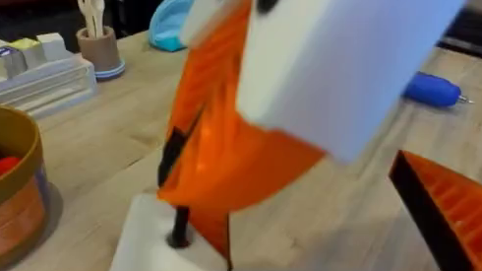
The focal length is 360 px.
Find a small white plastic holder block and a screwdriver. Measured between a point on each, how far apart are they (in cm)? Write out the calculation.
Small white plastic holder block: at (55, 52), depth ≈ 51.6 cm
Screwdriver: at (431, 91), depth ≈ 57.5 cm
Offset across the image ≈ 57.7 cm
Depth offset = 57.5 − 51.6 = 5.9 cm
Total distance = √(offset across the image² + depth offset²) = √(57.7² + 5.9²) = 58.0 cm
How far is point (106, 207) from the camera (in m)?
0.375
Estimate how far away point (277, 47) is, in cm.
9.2
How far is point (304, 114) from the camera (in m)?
0.093
